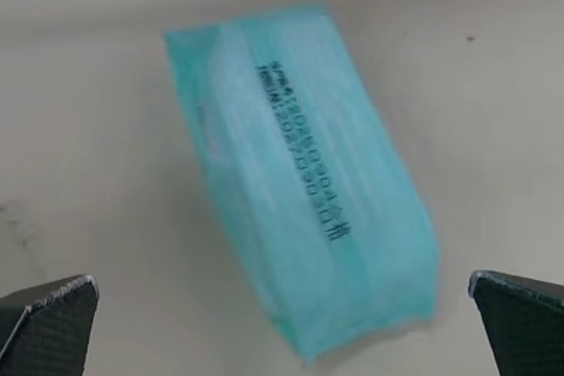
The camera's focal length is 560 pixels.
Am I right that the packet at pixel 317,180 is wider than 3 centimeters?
yep
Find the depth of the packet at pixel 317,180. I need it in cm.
13.2
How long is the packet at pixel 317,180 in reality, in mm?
88
